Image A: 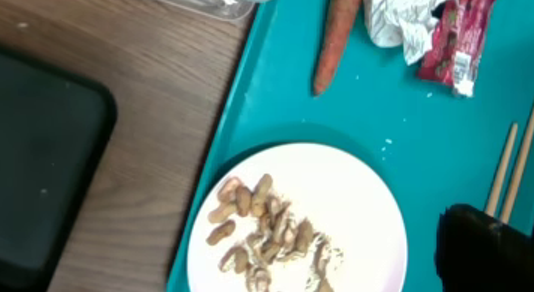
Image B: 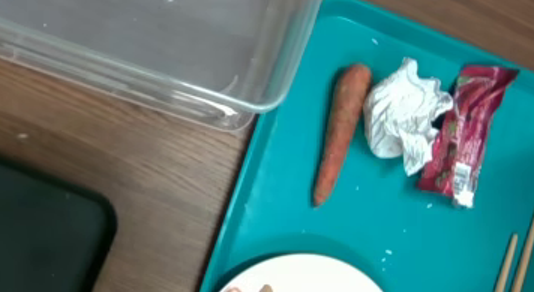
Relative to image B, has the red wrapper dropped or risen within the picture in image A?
risen
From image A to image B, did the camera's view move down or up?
up
